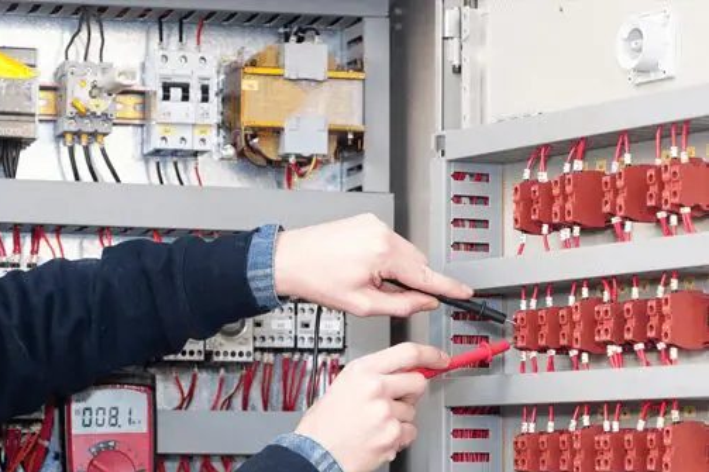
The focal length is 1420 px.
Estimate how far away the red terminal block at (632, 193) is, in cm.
187.0
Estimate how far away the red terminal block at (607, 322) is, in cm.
189.1
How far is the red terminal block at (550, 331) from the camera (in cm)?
198.1
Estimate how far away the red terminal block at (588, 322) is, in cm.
192.9
